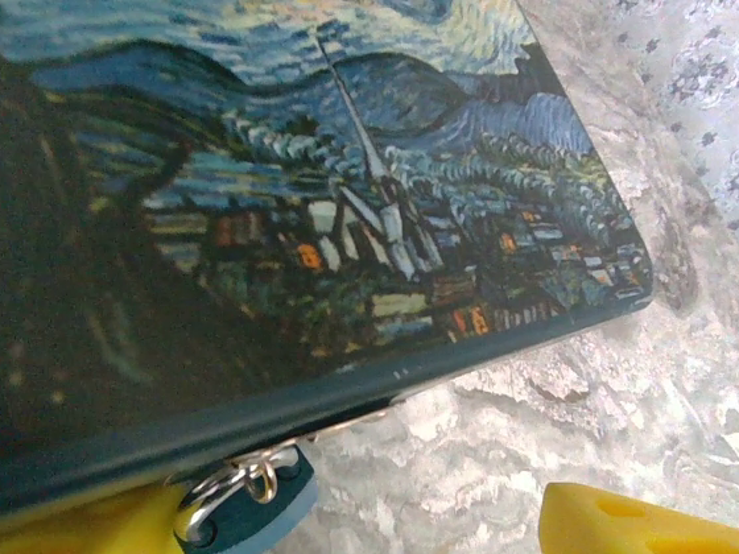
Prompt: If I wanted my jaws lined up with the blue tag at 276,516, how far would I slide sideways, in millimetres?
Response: It comes to 14 mm left.

